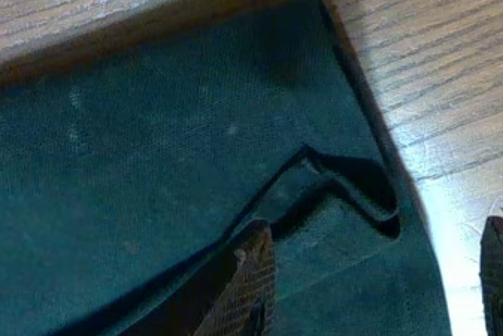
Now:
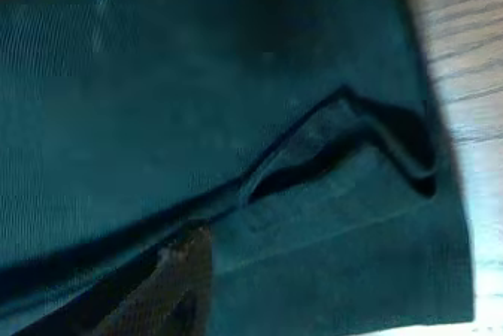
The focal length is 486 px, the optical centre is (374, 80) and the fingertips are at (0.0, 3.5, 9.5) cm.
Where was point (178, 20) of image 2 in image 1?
[146, 106]
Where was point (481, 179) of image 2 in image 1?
[442, 213]
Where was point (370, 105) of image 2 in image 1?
[331, 161]
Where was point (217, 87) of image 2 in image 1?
[188, 162]
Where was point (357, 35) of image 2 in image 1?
[311, 100]
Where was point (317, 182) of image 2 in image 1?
[291, 236]
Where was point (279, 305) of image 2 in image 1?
out of view
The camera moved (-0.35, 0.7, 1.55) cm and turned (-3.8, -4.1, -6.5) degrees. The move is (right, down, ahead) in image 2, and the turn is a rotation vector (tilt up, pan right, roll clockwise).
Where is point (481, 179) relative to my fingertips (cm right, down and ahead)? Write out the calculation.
Match in image 1: (442, 213)
Lens distortion: small
Corrected for the turn = (442, 213) rotated by (3.8, 4.1, 6.5) degrees = (463, 189)
Disparity in x = 463 - 481 = -18 px
Pixels from centre = 463 - 374 = 89 px
Depth = (focal length * move right - pixels from centre * move ahead) / disparity = (486 * (-0.35) - 89 * 1.55) / (-18) = (-170.1 - 137.95) / (-18) = -308.05 / (-18) = 17.1 cm
Right of the camera = (x - centre x) * depth / focal length = (481 - 374) * 17.1 / 486 = 3.8 cm
Down from the camera = (y - centre y) * depth / focal length = (179 - 80) * 17.1 / 486 = 3.5 cm
From the fingertips = (right, down, depth) - fingertips = (3.8, 3.5, 17.1) - (0.0, 3.5, 9.5) = (3.8, 0.0, 7.6) cm
Between the fingers? no
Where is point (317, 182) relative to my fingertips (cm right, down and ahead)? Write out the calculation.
Match in image 1: (291, 236)
Lens distortion: small
Corrected for the turn = (291, 236) rotated by (3.8, 4.1, 6.5) degrees = (313, 192)
Disparity in y = 192 - 182 = 10 px
Pixels from centre = 192 - 80 = 112 px
Depth = (focal length * move down - pixels from centre * move ahead) / disparity = (486 * 0.7 - 112 * 1.55) / 10 = (340.2 - 173.6) / 10 = 166.6 / 10 = 16.7 cm
Right of the camera = (x - centre x) * depth / focal length = (317 - 374) * 16.7 / 486 = -2.0 cm
Down from the camera = (y - centre y) * depth / focal length = (182 - 80) * 16.7 / 486 = 3.5 cm
From the fingertips = (right, down, depth) - fingertips = (-2.0, 3.5, 16.7) - (0.0, 3.5, 9.5) = (-2.0, 0.0, 7.2) cm
Between the fingers? no
